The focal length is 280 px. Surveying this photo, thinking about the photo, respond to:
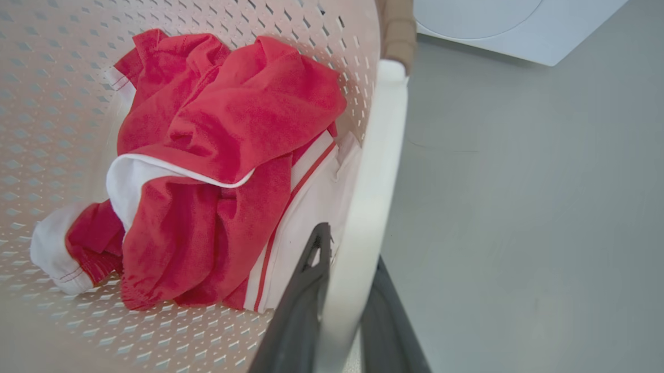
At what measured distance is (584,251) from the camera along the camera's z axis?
22.0 centimetres

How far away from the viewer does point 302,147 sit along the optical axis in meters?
0.173

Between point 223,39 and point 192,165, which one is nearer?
point 192,165

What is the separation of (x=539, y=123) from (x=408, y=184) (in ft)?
0.401

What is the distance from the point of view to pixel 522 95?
0.233 m

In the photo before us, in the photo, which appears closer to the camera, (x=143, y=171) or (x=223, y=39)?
(x=143, y=171)

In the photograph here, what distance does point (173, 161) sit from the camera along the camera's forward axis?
0.462ft

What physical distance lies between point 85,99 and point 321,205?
214mm

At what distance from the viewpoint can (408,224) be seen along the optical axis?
0.240m

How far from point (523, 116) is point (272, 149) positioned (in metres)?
0.215

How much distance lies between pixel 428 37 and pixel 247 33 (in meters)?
0.159

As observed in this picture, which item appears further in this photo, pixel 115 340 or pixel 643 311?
pixel 643 311

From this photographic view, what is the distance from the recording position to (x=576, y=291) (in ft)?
0.721

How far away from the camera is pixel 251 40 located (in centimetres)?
18.0

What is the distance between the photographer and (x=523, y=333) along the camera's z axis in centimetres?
22.4

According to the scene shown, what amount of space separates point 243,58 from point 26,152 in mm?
186

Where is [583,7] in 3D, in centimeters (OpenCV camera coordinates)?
(17.2, -12.3, 17.8)

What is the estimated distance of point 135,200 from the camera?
146 millimetres

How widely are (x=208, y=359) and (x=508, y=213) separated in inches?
9.59

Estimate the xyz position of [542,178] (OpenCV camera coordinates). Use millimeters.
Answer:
(177, -7, 228)

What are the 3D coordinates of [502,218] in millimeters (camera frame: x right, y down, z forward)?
(143, 27, 231)
